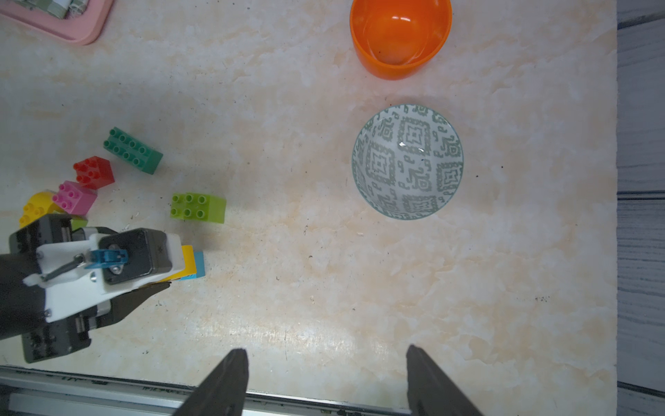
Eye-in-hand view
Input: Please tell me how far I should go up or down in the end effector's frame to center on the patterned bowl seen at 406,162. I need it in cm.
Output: 2.1 cm up
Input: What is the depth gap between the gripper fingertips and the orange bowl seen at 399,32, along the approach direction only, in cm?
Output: 28.8 cm
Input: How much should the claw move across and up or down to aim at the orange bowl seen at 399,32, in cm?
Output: 8.4 cm right, 15.2 cm up
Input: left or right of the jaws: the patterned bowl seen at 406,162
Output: right
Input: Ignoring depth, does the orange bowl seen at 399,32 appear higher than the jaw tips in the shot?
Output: yes
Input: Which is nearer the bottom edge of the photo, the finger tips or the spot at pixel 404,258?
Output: the finger tips
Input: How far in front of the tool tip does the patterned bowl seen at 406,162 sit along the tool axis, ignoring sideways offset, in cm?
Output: 21.9 cm
